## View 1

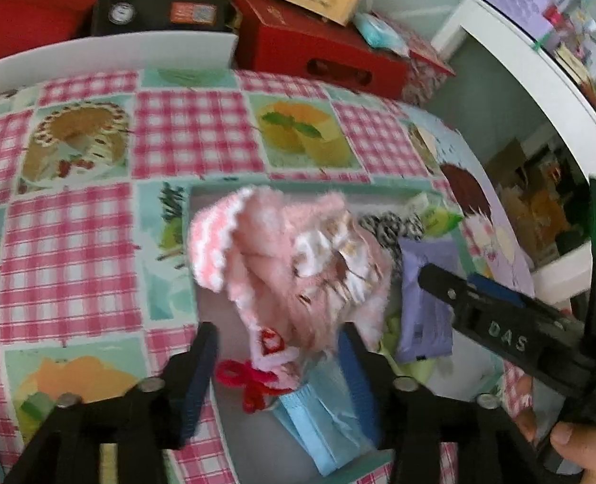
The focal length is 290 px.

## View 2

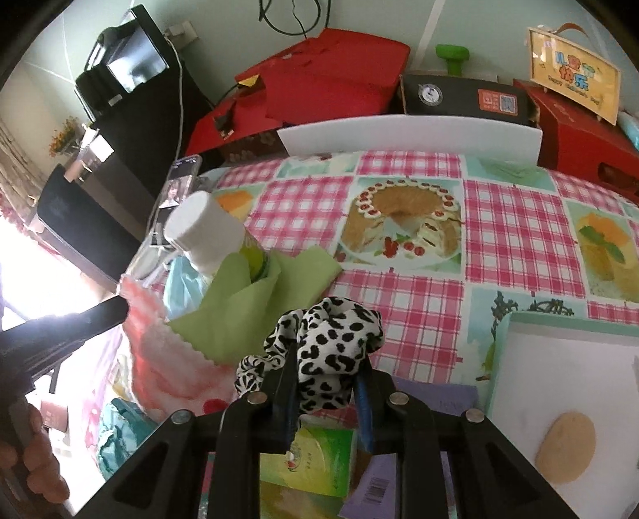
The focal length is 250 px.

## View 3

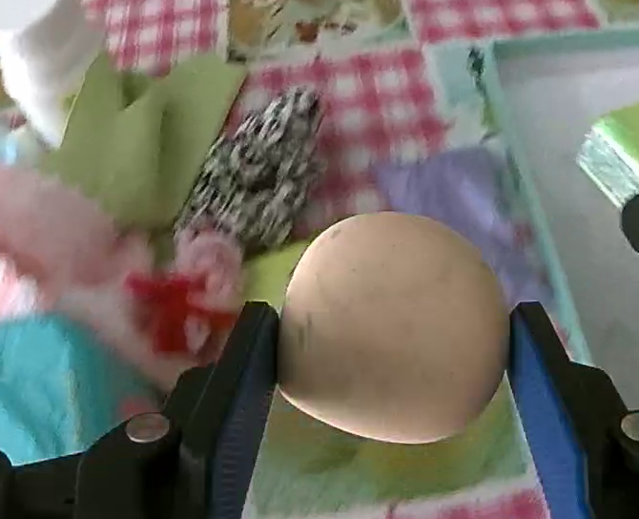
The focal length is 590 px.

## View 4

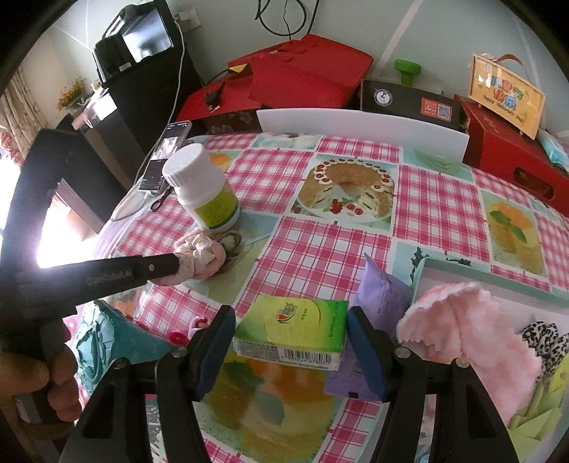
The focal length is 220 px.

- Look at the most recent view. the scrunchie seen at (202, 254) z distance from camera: 200 mm
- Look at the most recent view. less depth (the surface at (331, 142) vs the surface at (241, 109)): the surface at (331, 142)
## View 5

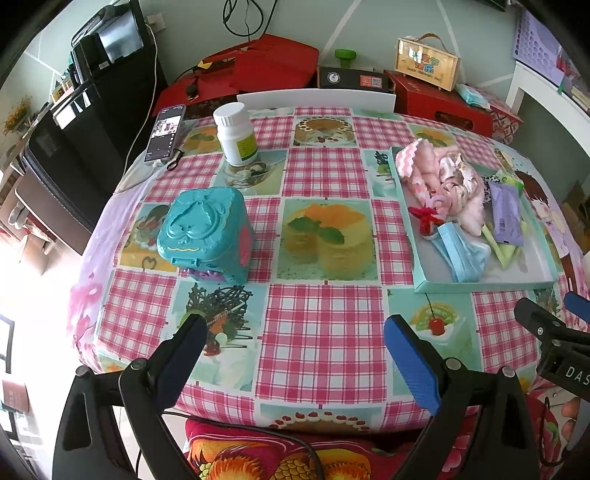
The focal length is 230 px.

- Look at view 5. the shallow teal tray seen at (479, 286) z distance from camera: 196 mm
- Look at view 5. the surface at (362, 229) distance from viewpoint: 268 mm
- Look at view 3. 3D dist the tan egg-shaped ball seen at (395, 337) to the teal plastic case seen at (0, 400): 133 mm
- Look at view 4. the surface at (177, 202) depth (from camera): 310 mm
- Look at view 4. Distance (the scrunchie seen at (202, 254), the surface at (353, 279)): 144 mm
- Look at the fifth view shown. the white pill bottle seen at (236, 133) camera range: 295 mm
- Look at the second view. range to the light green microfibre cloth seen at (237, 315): 185 mm
